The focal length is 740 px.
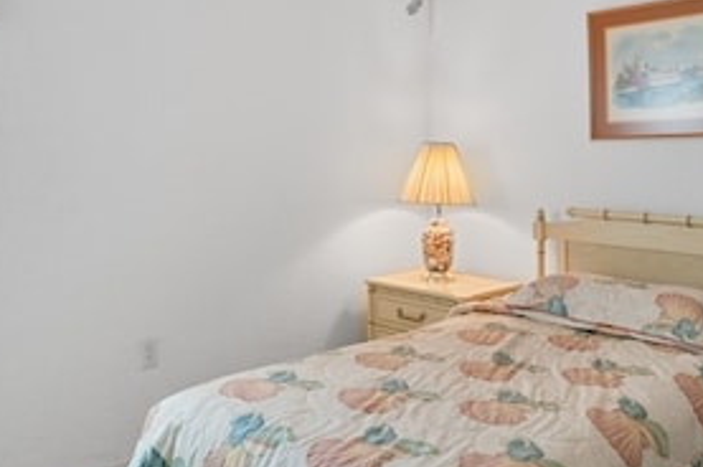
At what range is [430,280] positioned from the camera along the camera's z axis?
12.0ft

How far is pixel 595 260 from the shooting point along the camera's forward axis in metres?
3.36

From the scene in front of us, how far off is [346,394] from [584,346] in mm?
972

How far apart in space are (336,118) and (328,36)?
0.40 m

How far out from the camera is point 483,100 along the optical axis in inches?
149

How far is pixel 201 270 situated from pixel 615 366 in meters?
1.68

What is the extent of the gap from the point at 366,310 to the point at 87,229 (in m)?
1.53

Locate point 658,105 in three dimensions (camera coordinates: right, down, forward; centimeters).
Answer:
(129, -55, 313)

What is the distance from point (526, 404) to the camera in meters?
2.07

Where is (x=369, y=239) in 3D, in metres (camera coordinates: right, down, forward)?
(0.09, 0.02, 3.89)

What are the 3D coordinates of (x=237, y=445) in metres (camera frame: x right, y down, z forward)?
(-0.28, 0.50, 1.84)

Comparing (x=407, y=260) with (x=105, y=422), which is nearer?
(x=105, y=422)

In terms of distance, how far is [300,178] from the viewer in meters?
3.52

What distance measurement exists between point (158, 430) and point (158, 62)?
154 centimetres

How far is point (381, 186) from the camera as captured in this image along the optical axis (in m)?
3.90

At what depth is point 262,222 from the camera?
11.1 feet

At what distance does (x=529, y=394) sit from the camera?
84.7 inches

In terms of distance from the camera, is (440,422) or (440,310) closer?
(440,422)

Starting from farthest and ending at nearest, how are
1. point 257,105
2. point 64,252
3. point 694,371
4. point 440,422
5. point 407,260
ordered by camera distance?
point 407,260 > point 257,105 > point 64,252 > point 694,371 > point 440,422

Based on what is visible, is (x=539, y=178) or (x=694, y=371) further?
(x=539, y=178)

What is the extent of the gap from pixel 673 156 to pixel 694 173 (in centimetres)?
11

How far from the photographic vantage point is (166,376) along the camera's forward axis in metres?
3.11

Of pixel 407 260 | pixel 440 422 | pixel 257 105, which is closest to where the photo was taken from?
pixel 440 422
